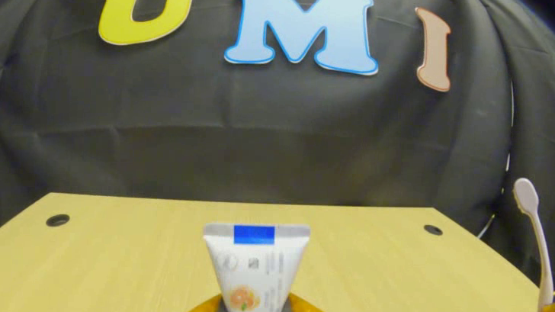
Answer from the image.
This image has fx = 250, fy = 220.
The distance of the pale wooden tabletop at (87, 276) from the point at (219, 200) is about 41.7 centimetres.
From the viewpoint of this photo, the pale wooden tabletop at (87, 276) is 22.4 centimetres away.
Between the point at (248, 297) and the point at (328, 20), the one more in the foreground is the point at (248, 297).
The estimated depth of the point at (179, 101) from the camera is 57.0 centimetres.
The camera is separated from the point at (215, 50) by 56.1 centimetres.
The point at (402, 122) lies at roughly 62.6 centimetres from the camera.
Relative to the camera, the point at (441, 228) sits at a depth of 55.5 centimetres.
The z-distance from the camera to the point at (219, 200) is 62.1 centimetres.
